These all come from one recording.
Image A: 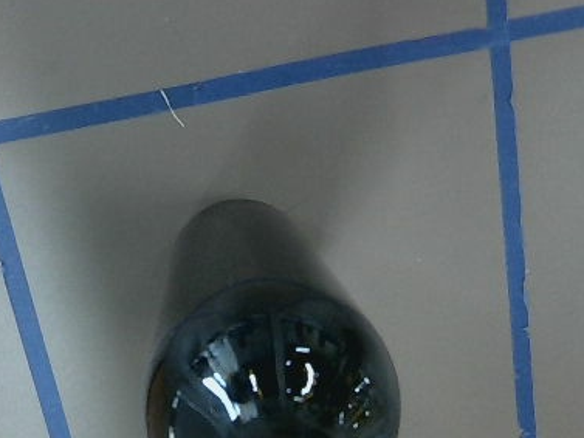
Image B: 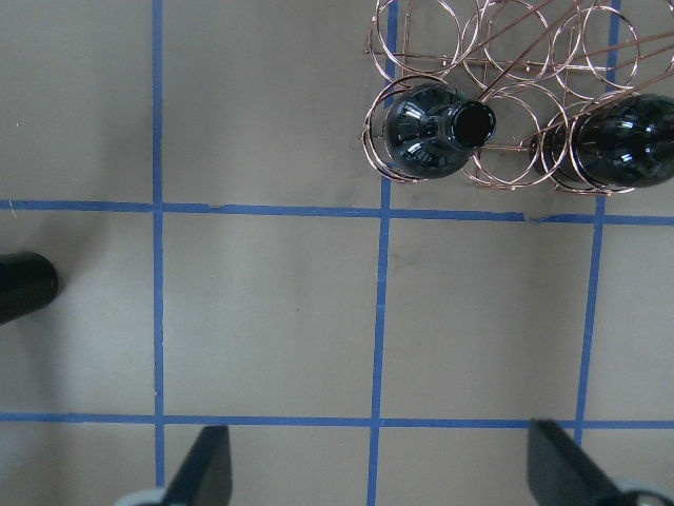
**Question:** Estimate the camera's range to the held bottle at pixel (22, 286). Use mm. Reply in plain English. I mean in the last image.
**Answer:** I'd say 470mm.

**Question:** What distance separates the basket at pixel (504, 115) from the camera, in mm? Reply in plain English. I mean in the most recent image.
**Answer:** Around 516mm.

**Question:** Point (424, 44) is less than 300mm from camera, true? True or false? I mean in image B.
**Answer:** False

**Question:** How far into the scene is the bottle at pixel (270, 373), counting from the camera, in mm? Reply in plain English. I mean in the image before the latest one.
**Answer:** Approximately 176mm.

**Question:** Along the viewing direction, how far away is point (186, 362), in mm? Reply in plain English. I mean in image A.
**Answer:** 183mm or so.

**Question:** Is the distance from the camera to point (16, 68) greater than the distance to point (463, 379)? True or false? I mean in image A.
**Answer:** False

